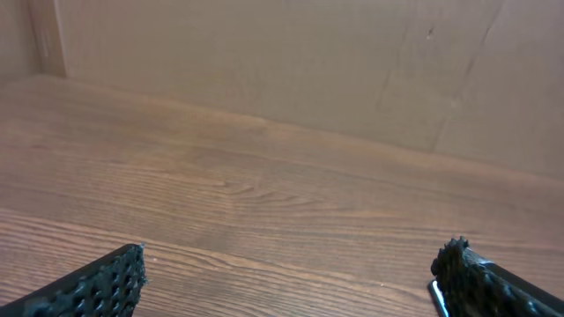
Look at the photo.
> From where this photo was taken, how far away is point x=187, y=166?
Roughly 42.0 cm from the viewpoint.
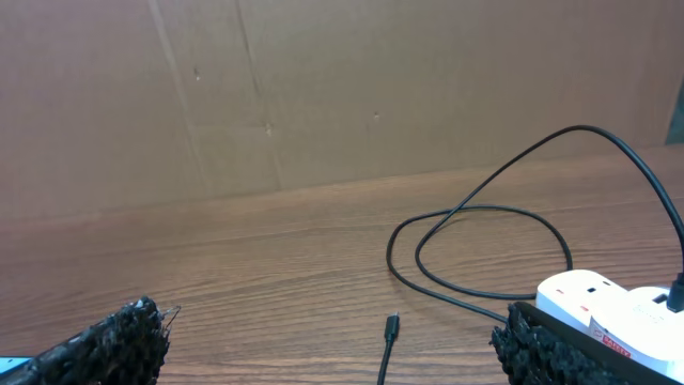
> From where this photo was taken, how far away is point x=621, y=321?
Roughly 23.2 cm from the viewpoint.
